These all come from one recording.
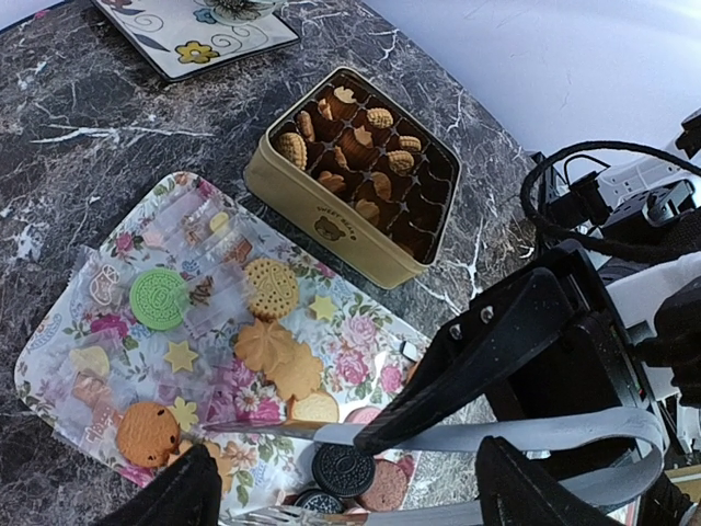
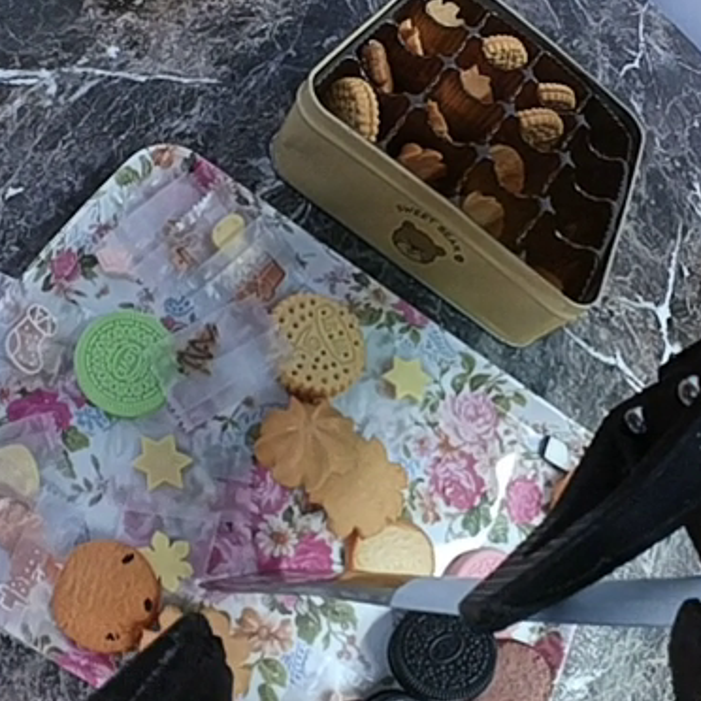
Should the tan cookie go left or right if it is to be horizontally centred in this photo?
Right.
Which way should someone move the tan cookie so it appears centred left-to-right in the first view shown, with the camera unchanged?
Right.
